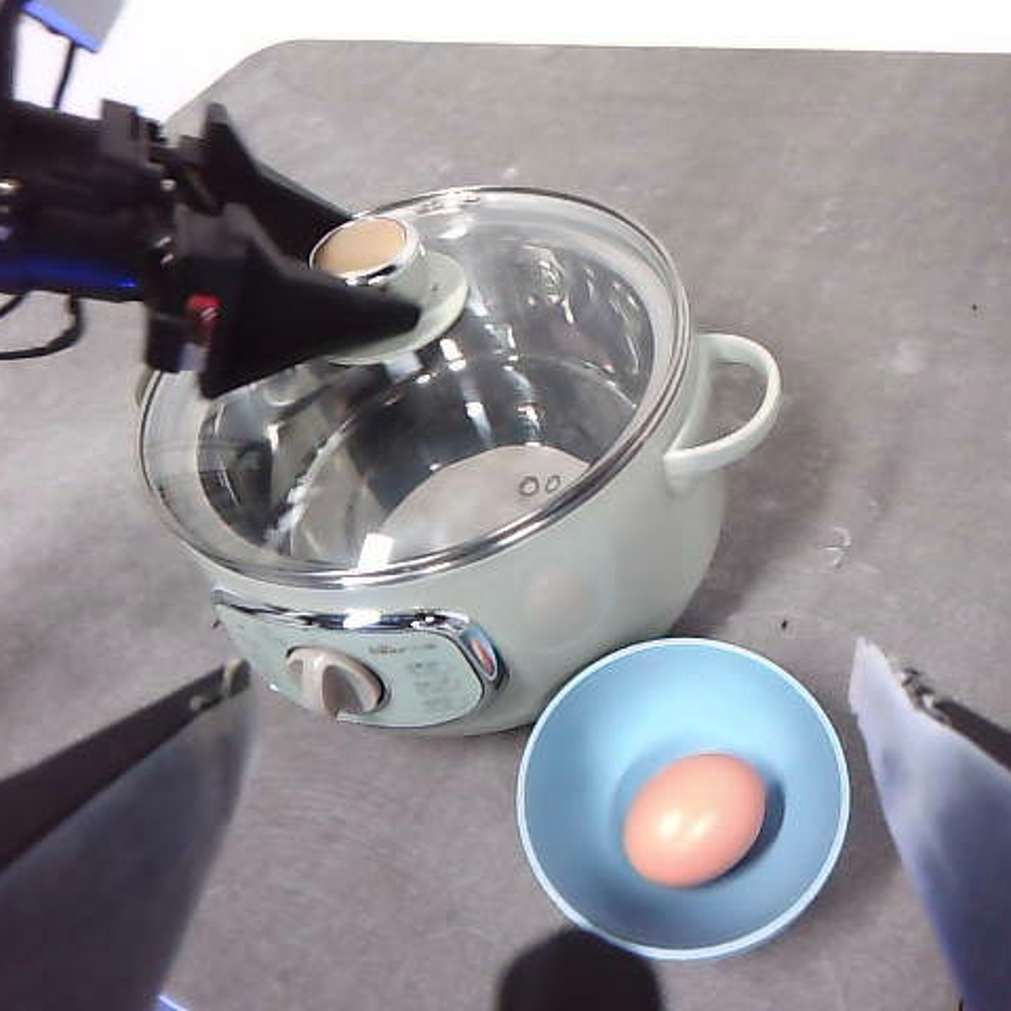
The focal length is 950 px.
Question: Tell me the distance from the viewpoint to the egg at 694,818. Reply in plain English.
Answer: About 0.354 meters from the camera.

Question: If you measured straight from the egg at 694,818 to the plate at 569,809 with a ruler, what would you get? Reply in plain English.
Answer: ~0.052 meters

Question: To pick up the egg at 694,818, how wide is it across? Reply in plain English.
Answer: About 0.058 meters, judging by the image.

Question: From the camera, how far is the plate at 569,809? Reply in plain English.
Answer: The plate at 569,809 sits about 0.378 meters away.

